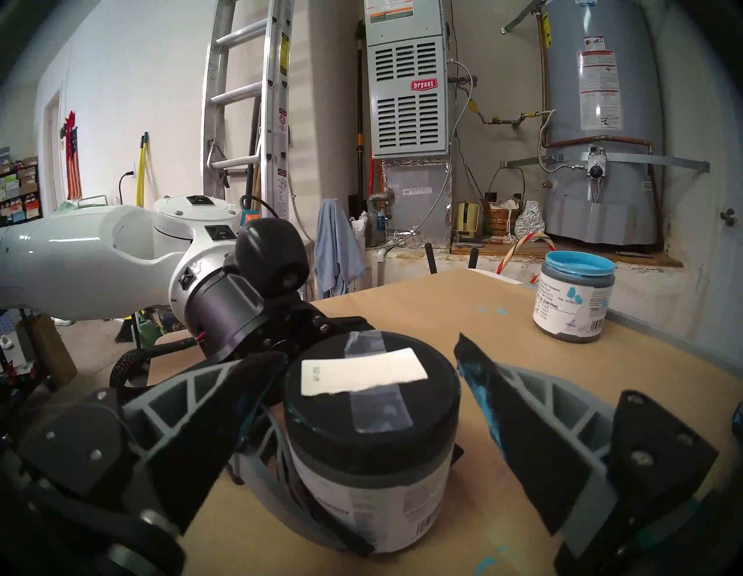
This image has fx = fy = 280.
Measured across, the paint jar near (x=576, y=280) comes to 0.070 metres.
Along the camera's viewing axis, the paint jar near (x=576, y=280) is 0.245 metres out.
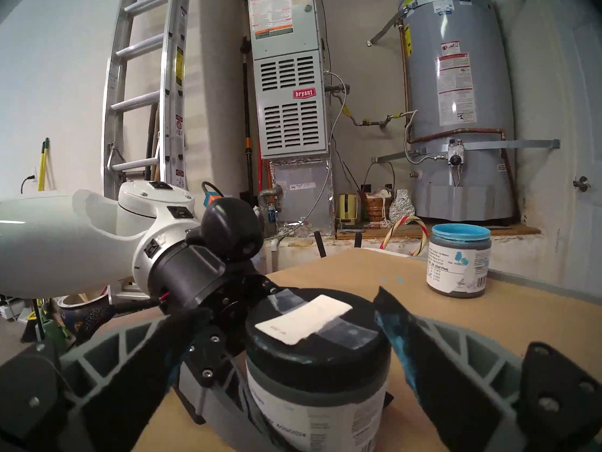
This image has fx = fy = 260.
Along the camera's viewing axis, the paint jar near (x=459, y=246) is 0.281 metres out.
